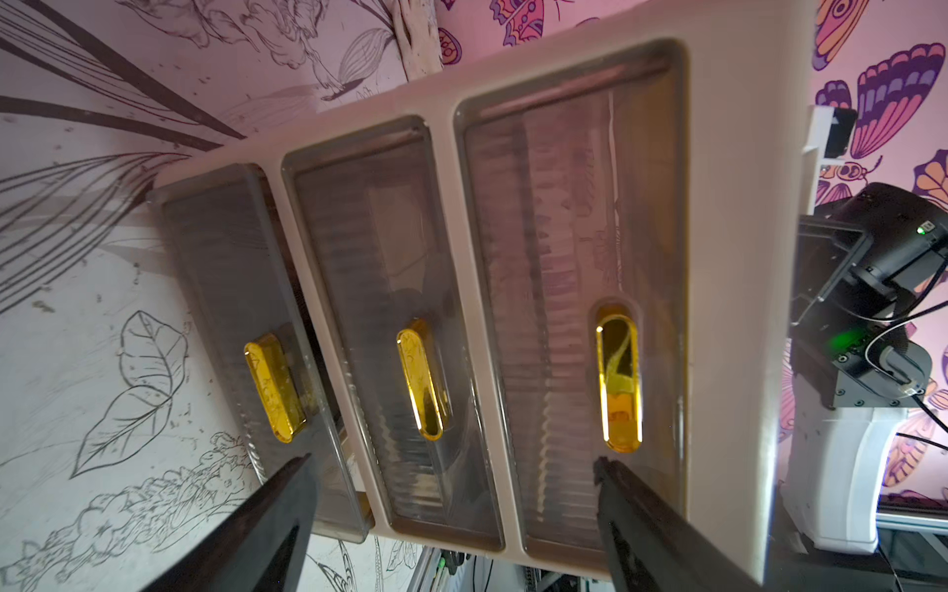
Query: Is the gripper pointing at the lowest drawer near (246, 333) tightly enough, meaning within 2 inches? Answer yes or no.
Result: No
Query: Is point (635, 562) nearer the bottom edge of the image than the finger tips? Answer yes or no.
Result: Yes
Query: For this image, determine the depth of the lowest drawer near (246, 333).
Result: Roughly 6.4 inches
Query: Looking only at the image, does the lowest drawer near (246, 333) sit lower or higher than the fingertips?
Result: Higher
